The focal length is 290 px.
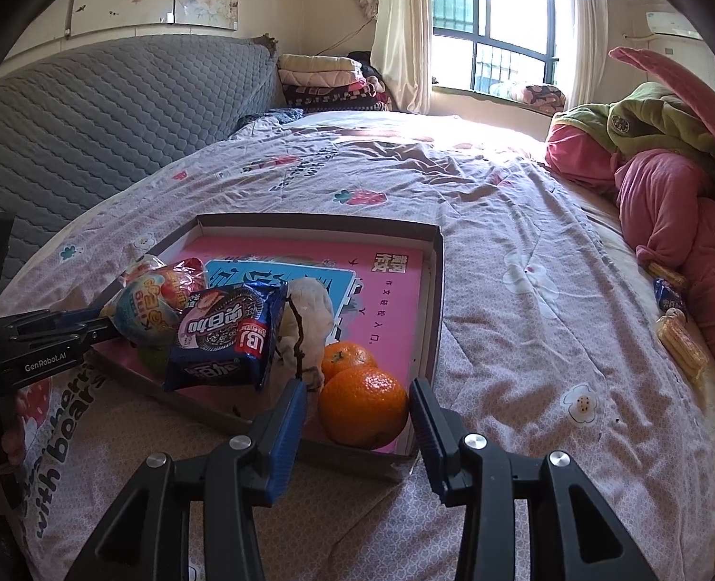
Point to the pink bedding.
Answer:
[672, 216]

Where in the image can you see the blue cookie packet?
(227, 342)

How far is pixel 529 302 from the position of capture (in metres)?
0.219

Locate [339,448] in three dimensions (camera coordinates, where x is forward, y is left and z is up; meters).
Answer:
(0.107, 0.008, -0.064)

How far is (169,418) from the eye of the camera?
0.146 m

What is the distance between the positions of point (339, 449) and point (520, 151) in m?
0.875

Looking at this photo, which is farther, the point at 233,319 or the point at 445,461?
the point at 233,319

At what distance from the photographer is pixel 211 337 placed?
0.130 m

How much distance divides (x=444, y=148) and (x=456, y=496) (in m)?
0.731

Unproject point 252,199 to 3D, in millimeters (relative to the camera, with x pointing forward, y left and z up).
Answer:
(427, 165, 146)

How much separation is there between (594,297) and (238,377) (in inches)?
12.87

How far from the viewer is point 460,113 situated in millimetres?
2192

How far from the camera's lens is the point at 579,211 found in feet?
1.363

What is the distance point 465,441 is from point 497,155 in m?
0.767

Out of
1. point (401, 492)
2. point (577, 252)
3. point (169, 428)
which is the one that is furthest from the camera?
point (577, 252)

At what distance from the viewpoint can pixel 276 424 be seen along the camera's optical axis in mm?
83

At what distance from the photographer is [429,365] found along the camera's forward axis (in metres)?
0.147

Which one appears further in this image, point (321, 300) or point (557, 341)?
point (557, 341)

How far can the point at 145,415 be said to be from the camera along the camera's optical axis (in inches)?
5.74
